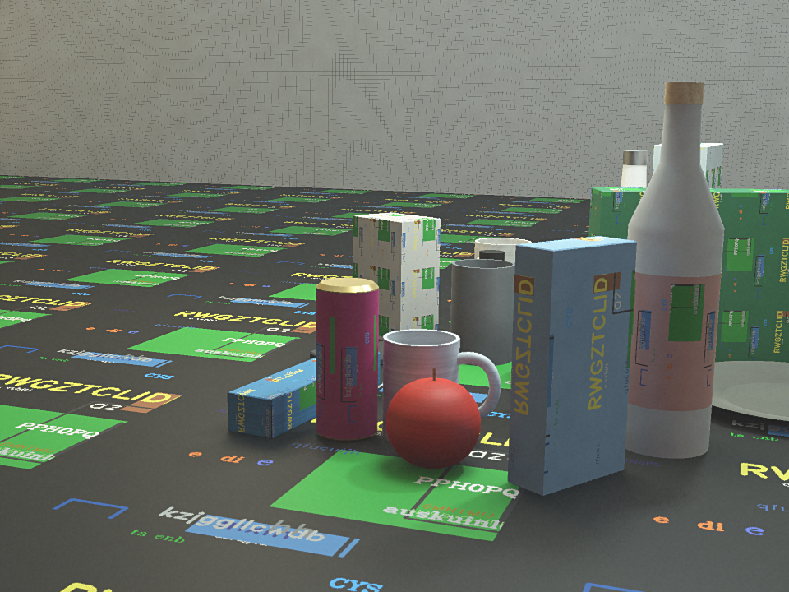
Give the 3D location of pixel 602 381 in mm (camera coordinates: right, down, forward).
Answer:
(156, 64, 762)

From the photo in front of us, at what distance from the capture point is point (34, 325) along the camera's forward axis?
4.256 ft

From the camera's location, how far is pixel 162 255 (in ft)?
6.325

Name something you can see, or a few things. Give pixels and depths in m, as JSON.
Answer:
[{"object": "bottle", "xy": [675, 292], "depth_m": 0.802}]

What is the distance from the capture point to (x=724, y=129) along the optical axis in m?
3.157

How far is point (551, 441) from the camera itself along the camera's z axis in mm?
736

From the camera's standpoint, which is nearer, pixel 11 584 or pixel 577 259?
pixel 11 584

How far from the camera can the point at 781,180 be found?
10.256 feet

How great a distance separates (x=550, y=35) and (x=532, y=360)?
273.5cm

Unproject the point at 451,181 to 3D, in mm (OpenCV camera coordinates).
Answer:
(196, -394, 3479)

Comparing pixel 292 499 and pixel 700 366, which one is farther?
pixel 700 366

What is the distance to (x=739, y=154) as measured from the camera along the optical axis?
315.4 cm

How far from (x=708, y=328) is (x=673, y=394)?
6.0 centimetres

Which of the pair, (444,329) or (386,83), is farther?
(386,83)

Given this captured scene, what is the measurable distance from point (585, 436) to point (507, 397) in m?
0.239

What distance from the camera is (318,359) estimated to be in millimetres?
850

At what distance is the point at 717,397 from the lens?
38.50 inches

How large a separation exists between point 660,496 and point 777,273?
470 mm
